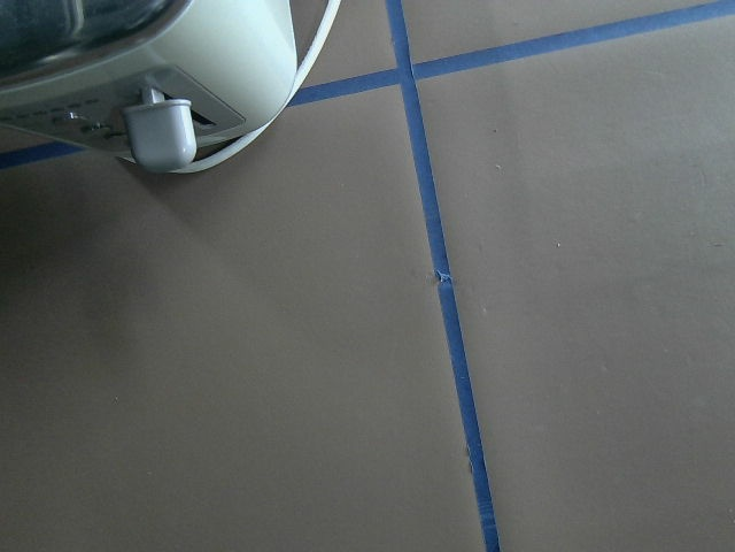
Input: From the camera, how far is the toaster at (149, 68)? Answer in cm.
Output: Around 19.3cm.
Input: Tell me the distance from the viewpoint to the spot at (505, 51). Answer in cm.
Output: About 33.7cm.
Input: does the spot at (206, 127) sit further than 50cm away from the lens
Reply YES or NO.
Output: NO
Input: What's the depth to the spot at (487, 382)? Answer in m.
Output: I'd say 0.352m.
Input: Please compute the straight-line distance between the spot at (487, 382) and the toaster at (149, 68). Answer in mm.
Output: Around 266mm, point to point.
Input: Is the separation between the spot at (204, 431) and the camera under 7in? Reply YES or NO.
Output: NO
